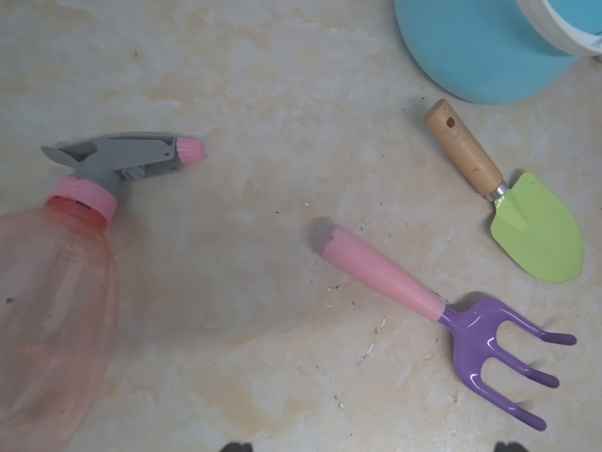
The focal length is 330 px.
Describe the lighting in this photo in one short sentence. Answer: The lighting is soft and somewhat dim, with faint shadows.
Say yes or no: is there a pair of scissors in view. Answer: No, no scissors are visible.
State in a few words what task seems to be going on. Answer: Picking up or sorting gardening tools
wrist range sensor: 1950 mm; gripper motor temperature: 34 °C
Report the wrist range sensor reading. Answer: 1950 mm
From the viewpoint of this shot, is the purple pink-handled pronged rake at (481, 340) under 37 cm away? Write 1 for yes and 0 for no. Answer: 1
